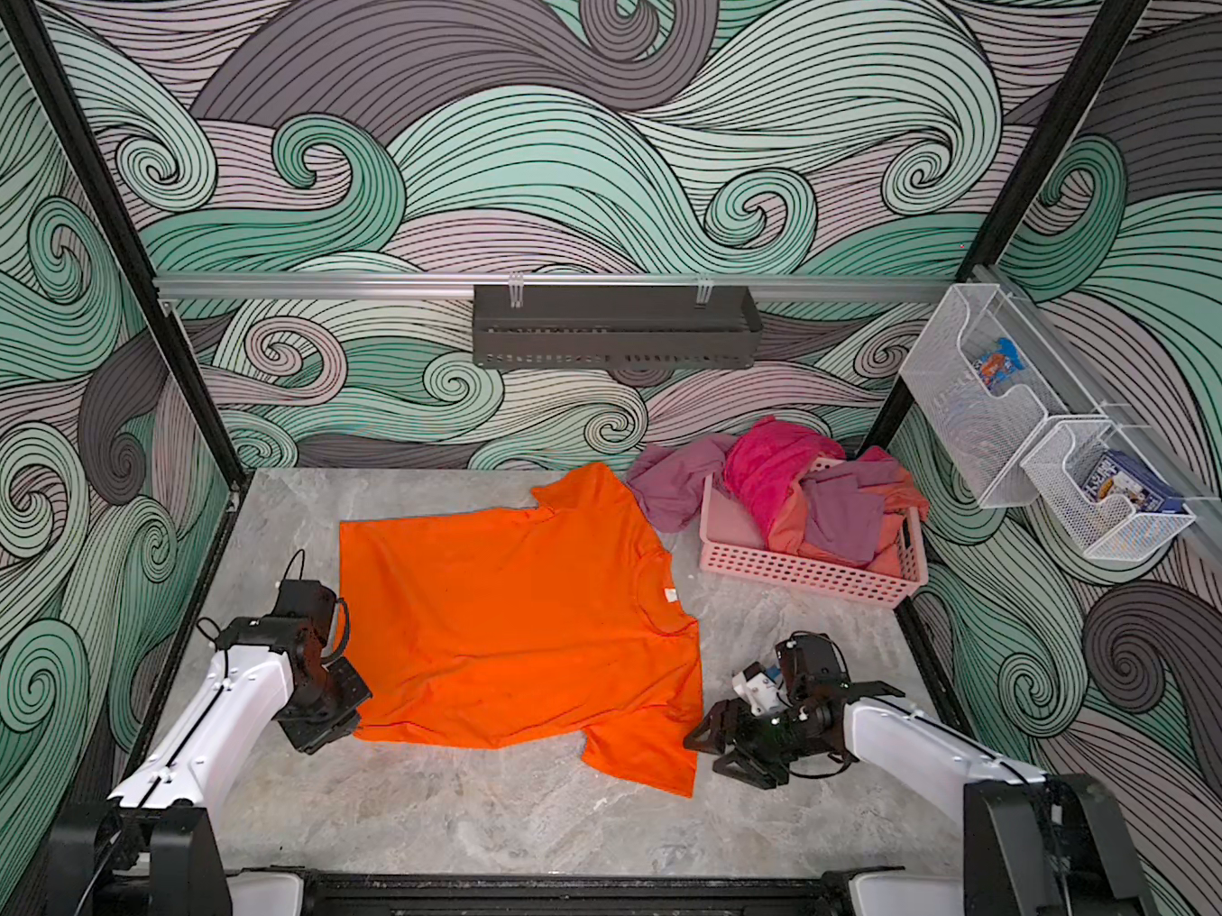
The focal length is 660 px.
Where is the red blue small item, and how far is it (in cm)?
(1003, 363), 84.1 cm
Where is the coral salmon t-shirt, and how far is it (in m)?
(901, 500), 1.087 m
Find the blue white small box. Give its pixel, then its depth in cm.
(1110, 472), 68.4 cm
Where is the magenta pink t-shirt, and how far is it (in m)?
(767, 462), 1.089 m
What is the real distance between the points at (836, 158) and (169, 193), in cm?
88.6
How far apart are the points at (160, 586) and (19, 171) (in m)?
0.575
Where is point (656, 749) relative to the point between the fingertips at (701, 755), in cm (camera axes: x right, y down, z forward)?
-5.3, 0.1, 2.8
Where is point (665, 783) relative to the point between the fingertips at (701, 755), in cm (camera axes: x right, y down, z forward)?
-4.7, 3.7, 0.2
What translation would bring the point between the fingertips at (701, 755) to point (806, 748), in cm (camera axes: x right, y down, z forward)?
8.1, -5.5, -13.5
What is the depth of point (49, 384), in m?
0.785
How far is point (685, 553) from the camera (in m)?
1.121
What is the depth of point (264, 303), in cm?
101.4
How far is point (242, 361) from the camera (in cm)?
109.2
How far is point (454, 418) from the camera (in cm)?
117.8
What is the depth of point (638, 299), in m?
0.964
